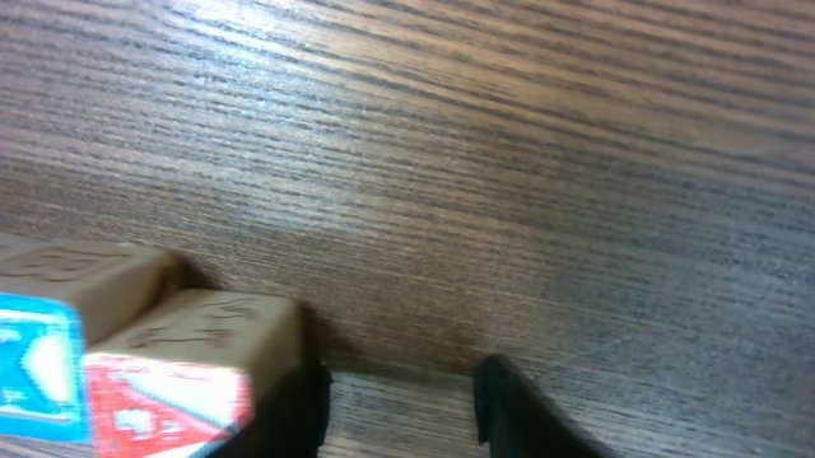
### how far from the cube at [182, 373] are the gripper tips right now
4.6cm

